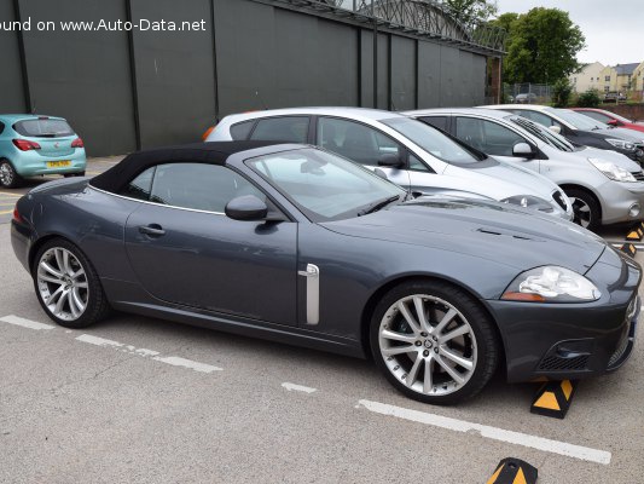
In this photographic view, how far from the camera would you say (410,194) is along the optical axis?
4.69 meters

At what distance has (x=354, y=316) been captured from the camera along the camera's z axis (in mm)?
3560

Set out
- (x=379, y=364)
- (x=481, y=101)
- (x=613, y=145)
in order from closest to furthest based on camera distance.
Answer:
(x=379, y=364)
(x=613, y=145)
(x=481, y=101)

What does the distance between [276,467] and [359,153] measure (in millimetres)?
4143

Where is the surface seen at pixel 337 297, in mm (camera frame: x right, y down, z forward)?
(88, 308, 3582)

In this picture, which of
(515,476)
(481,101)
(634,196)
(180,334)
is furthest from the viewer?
(481,101)

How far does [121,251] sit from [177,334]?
0.73 m

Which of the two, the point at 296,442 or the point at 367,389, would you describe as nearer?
the point at 296,442

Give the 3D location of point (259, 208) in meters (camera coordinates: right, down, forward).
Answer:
(-0.37, -0.20, 3.76)

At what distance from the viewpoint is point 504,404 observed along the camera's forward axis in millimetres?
3446

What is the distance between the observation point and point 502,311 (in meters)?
3.16

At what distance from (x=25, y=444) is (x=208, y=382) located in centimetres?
103

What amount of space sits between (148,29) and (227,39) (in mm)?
3444

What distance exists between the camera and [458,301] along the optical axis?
128 inches

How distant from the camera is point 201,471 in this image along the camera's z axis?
9.40 ft

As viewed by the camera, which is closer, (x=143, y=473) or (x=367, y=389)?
(x=143, y=473)

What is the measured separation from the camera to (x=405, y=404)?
3.45m

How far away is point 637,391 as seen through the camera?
3.56m

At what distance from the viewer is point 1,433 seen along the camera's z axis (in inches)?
127

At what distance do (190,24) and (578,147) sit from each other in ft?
53.1

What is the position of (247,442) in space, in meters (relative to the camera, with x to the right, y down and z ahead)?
(-0.36, 0.97, 3.11)

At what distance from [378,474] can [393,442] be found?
30 centimetres

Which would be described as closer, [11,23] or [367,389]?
[367,389]
